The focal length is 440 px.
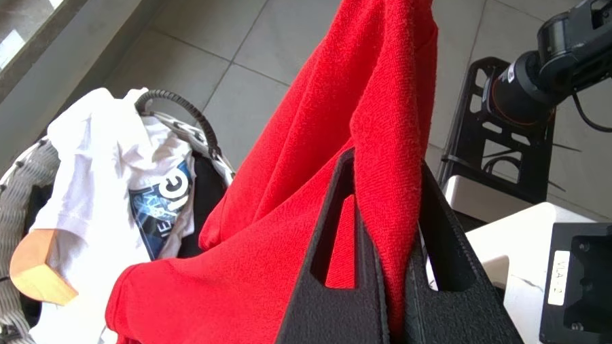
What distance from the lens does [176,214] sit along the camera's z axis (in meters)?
0.65

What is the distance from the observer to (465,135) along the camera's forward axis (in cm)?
61.8

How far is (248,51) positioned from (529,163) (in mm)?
802

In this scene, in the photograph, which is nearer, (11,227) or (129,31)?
(11,227)

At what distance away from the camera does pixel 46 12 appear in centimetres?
83.2

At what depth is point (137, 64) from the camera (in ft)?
3.70

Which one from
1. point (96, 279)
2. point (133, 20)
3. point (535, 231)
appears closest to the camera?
point (535, 231)

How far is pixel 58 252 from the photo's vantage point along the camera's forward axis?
640mm

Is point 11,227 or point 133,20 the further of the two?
point 133,20

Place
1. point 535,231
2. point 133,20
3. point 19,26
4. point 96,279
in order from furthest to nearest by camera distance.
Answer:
point 133,20
point 19,26
point 96,279
point 535,231

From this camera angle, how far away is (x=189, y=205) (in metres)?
0.67

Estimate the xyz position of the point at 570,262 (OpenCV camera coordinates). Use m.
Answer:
(0.190, 0.066, 0.300)

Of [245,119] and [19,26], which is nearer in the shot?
[19,26]

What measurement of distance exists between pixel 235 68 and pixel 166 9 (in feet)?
0.82

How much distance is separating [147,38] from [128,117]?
583 millimetres

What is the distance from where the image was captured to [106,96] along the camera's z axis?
68.3 cm

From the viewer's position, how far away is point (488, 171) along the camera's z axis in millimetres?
604

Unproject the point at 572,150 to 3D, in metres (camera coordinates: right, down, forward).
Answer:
(0.761, -0.062, 1.196)

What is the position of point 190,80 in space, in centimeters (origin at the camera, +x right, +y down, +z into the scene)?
(-28.7, -23.0, 113.2)

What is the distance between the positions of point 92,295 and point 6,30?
517 millimetres

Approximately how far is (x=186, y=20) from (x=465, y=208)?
940 millimetres

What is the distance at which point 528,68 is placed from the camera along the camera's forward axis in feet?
1.84

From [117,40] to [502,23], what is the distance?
3.638 feet
